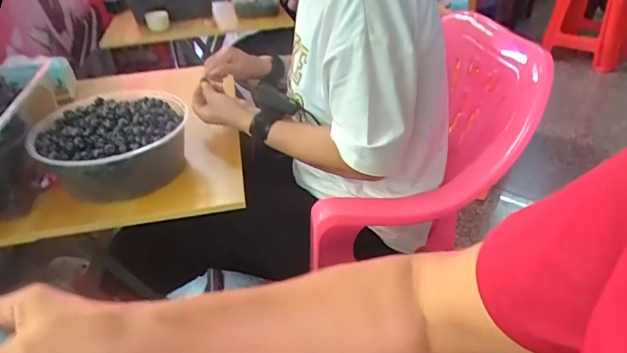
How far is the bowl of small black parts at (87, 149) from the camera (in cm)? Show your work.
Endpoints: (25, 149), (184, 129)
Real size: about 26.2 cm
Size in the image = sqrt((184 - 25)^2 + (149 - 129)^2) = 160 px
Focal length: about 450 px
Distance = focal length * real size / size in the image = 450 * 26.2 / 160 = 73.7 cm
